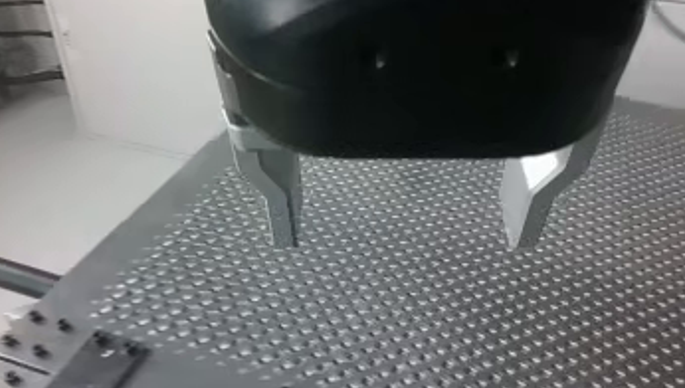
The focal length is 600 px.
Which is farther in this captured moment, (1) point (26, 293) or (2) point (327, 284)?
(1) point (26, 293)

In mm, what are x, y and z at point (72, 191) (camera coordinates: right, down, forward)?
(-861, -9, 1951)

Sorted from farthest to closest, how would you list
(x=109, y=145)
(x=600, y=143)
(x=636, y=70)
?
(x=109, y=145), (x=636, y=70), (x=600, y=143)

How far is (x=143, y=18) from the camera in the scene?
6.080 ft

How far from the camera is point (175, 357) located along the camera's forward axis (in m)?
0.512

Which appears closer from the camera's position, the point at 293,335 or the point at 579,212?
the point at 293,335

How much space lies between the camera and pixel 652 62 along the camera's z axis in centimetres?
131.1

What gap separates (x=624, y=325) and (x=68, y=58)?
1966 mm

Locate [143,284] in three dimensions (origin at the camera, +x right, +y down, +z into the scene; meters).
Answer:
(-0.191, 0.087, 0.582)

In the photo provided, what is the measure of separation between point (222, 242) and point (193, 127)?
4.815 ft

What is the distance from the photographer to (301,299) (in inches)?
22.45

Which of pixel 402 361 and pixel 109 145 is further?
pixel 109 145

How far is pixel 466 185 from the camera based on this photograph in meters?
0.734

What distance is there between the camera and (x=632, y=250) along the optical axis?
64.2 centimetres

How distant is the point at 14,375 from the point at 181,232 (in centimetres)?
20.7

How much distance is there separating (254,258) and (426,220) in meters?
0.197

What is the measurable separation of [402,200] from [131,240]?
0.301m

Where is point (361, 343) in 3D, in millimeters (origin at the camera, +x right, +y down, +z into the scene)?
(17, 132, 528)

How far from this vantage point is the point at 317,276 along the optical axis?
598 mm

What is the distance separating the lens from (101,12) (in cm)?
188.7

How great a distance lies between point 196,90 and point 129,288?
4.759ft

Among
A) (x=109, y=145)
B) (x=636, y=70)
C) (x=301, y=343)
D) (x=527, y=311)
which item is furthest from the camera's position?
(x=109, y=145)

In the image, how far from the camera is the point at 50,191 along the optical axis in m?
1.947
